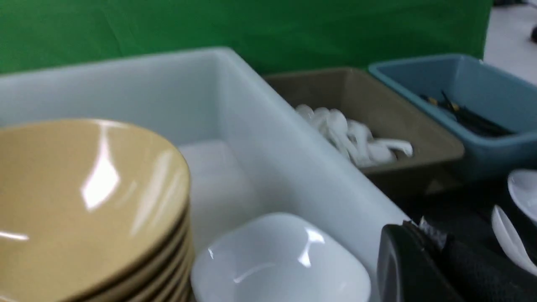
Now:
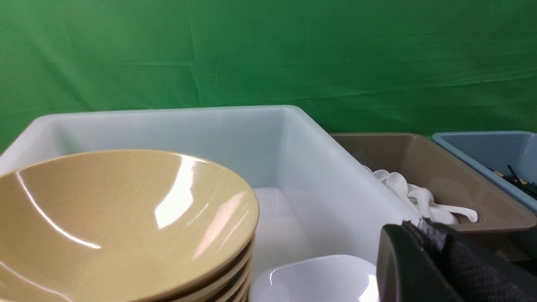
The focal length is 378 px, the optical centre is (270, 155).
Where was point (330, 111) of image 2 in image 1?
[266, 50]
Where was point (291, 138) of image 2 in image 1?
[227, 84]
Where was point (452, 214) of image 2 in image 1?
[390, 150]
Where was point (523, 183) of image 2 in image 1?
[455, 107]
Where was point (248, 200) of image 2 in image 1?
[178, 165]
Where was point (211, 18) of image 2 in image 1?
out of view
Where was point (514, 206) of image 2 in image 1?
[444, 134]
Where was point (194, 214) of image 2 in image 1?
[126, 186]
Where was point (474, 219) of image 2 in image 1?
[409, 153]
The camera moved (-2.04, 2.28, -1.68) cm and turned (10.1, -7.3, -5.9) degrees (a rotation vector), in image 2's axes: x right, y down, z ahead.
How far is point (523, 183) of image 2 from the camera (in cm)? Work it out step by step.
In image 1: (455, 107)
Lens distortion: small
With the camera's turn undone = (455, 107) rotated by (-10.1, 7.3, 5.9) degrees = (519, 196)
Disparity in y = 196 - 183 = 13 px
Pixels from centre = 196 - 155 = 41 px
Depth = (focal length · move down - pixels from centre · move ahead) / disparity = (378 · 2.28 - 41 · (-1.68)) / 13 = (861.84 - (-68.88)) / 13 = 930.72 / 13 = 71.6 cm
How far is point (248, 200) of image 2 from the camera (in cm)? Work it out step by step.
In image 1: (178, 165)
Lens distortion: small
With the camera's turn undone = (178, 165) rotated by (-10.1, 7.3, 5.9) degrees = (223, 225)
Disparity in x = 223 - 248 = -25 px
Pixels from centre = 223 - 270 = -47 px
Depth = (focal length · move right - pixels from centre · move ahead) / disparity = (378 · (-2.04) - (-47) · (-1.68)) / (-25) = (-771.12 - 78.96) / (-25) = -850.08 / (-25) = 34.0 cm
